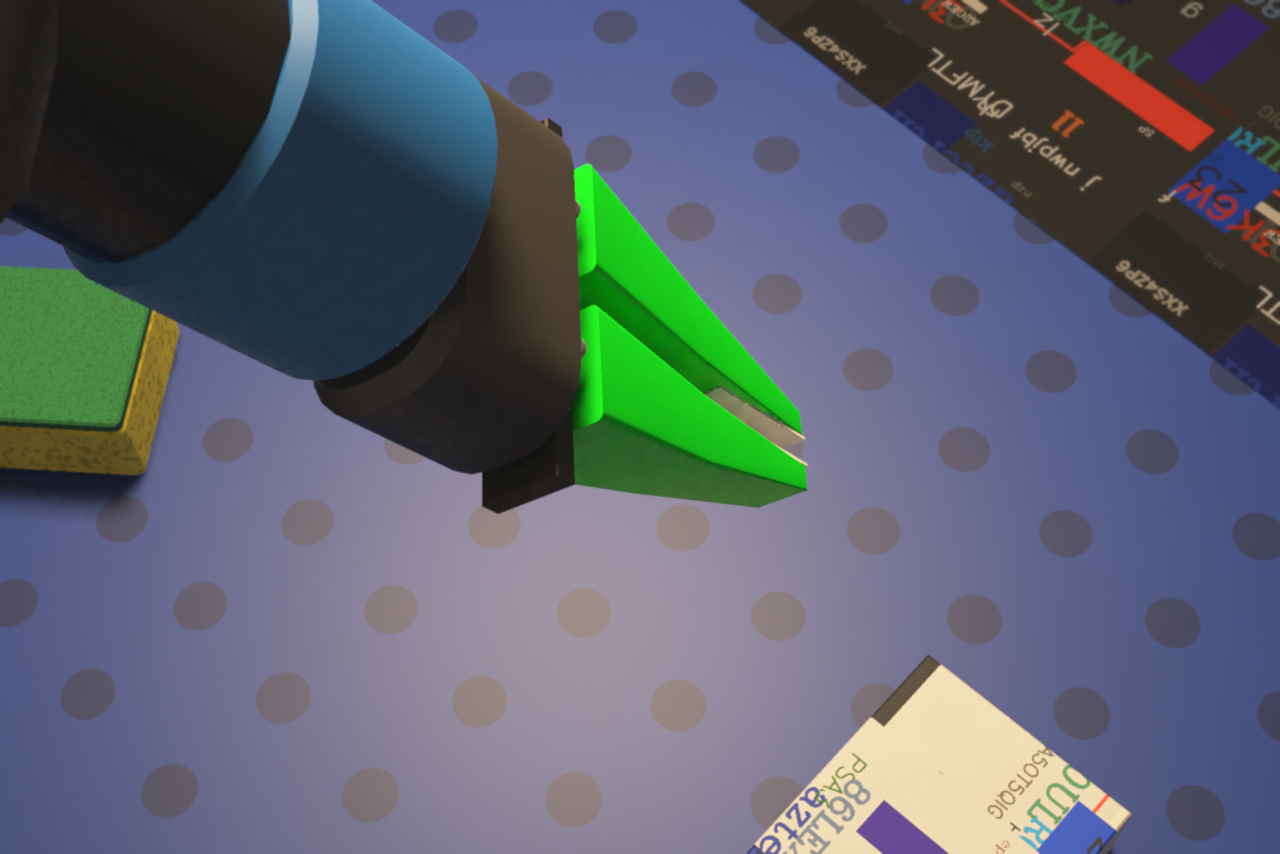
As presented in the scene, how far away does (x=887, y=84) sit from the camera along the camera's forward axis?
173.1cm

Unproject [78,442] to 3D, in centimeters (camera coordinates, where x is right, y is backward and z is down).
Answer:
(-21.8, -73.1, 0.6)

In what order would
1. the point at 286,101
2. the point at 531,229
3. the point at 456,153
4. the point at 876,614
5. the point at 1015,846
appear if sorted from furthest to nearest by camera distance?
the point at 876,614 → the point at 1015,846 → the point at 531,229 → the point at 456,153 → the point at 286,101

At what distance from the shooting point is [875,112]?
83.5 cm

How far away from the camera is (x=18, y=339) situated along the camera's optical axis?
739 mm

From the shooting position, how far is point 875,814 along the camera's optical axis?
0.634m

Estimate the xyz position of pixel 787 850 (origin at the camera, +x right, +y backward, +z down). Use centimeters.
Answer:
(4.9, -62.9, 14.1)

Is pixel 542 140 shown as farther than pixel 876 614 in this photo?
No

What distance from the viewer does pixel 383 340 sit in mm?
346

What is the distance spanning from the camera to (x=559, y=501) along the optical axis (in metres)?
0.741

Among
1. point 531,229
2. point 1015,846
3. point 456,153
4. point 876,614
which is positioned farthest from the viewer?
point 876,614

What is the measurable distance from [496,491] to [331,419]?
1.283 ft

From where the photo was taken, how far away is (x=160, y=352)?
0.762 meters

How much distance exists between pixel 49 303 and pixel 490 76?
0.225m

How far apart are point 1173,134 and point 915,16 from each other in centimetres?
26.4

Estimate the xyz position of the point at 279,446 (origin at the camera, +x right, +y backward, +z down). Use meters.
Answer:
(-0.145, -0.758, 0.008)

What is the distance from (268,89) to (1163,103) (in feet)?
4.970

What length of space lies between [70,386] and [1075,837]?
407mm

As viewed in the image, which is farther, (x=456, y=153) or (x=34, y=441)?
(x=34, y=441)

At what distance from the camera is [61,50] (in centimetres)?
28.6

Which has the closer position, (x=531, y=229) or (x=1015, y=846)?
(x=531, y=229)

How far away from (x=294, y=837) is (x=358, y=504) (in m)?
0.135

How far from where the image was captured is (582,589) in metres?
0.721
